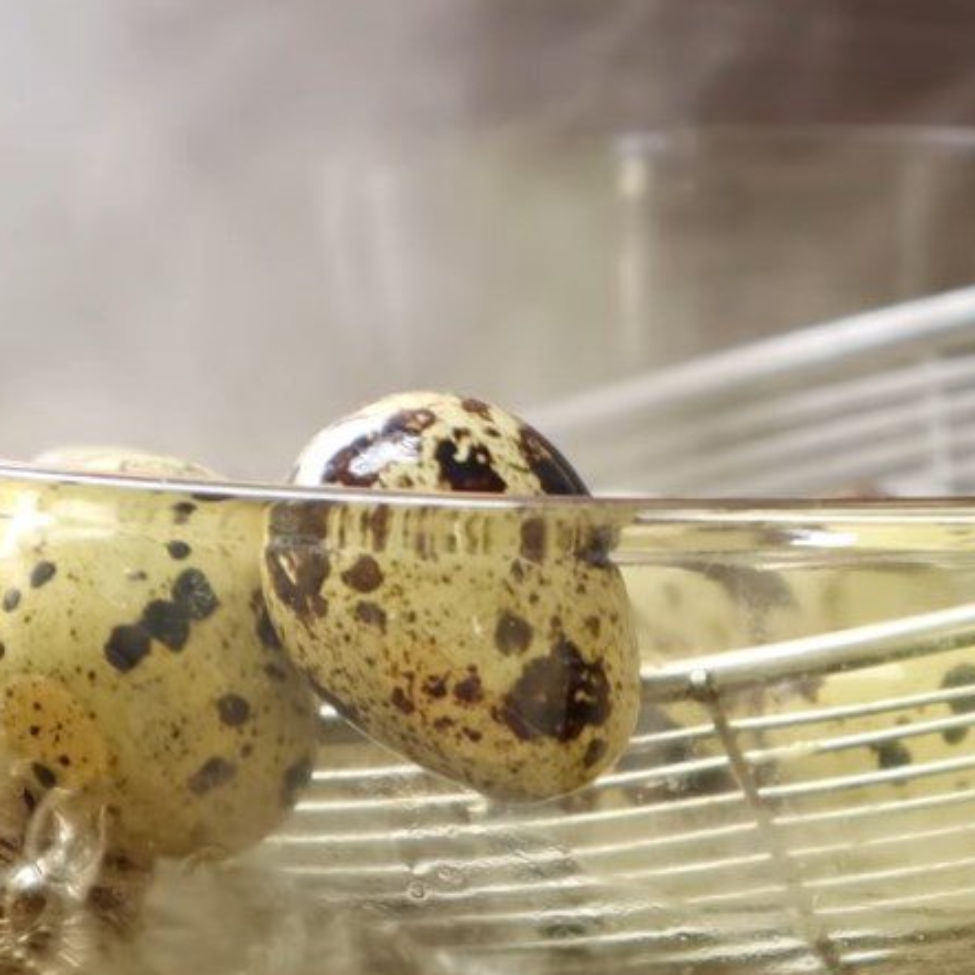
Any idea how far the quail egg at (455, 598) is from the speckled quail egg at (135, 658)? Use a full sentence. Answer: The distance from the quail egg at (455, 598) to the speckled quail egg at (135, 658) is 2.5 centimetres.
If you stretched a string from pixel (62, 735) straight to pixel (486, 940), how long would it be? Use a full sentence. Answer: The estimated distance from pixel (486, 940) to pixel (62, 735) is 3.5 centimetres.
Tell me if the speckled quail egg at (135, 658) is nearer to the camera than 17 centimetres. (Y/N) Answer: N
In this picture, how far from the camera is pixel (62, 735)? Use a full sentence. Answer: From where the picture was taken, pixel (62, 735) is about 26.8 centimetres away.
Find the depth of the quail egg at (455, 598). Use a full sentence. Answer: By my estimate, the quail egg at (455, 598) is 25.9 centimetres from the camera.
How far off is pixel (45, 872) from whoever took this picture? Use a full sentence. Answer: Relative to the camera, pixel (45, 872) sits at a depth of 27.2 centimetres.
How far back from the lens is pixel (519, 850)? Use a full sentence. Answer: Seen from the camera, pixel (519, 850) lies at a depth of 26.9 centimetres.
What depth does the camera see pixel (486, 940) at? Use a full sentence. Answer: Pixel (486, 940) lies at roughly 27.1 centimetres from the camera.
